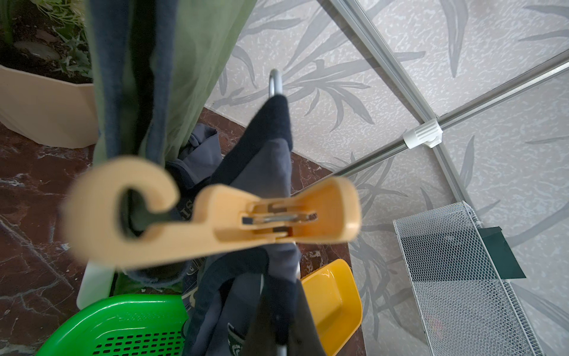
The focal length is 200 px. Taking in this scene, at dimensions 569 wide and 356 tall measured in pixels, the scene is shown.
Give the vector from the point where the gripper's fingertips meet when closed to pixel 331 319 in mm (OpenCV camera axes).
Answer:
(134, 320, 460)

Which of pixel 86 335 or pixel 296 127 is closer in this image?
pixel 86 335

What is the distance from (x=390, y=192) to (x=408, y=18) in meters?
0.52

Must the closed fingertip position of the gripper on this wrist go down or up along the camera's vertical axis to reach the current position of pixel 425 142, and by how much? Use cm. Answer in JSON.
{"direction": "up", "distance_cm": 10.6}

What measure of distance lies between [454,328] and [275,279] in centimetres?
64.2

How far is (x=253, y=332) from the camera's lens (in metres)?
0.06

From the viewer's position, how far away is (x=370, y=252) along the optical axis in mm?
748

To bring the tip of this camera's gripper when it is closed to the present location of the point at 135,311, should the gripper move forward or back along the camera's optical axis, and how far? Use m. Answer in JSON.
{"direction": "forward", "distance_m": 0.165}

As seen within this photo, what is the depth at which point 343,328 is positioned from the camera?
52.6 cm

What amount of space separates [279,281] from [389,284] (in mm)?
764

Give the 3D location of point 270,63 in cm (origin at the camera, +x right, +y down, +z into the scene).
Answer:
(-3.2, -26.1, 48.8)

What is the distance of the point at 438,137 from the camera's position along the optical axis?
333 mm

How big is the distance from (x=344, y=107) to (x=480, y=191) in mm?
441

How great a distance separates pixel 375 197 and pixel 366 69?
46.0 cm

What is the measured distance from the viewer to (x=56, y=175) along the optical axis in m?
0.31

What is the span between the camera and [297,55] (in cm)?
47.5

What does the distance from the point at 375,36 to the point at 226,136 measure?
41.7 centimetres

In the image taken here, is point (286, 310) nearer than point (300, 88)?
Yes

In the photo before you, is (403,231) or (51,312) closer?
(51,312)

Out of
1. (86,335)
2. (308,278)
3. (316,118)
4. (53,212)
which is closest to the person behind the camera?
(86,335)

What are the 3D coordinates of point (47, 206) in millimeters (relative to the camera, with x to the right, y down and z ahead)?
(-349, 41, 294)

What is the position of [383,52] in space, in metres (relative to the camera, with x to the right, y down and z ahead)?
(0.224, -0.261, 0.446)

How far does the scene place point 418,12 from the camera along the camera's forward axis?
0.41 m

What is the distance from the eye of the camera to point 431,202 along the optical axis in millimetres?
642

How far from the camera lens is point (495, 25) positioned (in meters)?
0.44

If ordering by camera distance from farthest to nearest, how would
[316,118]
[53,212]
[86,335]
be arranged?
[316,118] → [53,212] → [86,335]

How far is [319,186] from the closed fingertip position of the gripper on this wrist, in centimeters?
5.9
